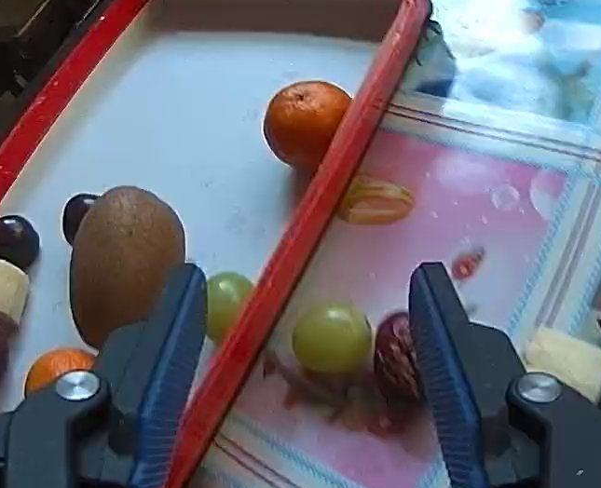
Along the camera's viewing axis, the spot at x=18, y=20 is 1141 mm out.
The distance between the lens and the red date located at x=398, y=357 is 161 mm.
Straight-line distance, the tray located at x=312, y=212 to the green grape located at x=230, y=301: 40 mm.
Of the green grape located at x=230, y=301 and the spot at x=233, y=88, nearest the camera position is the green grape located at x=230, y=301.
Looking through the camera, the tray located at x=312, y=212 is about 187 mm away.
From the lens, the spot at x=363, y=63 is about 243 mm away.
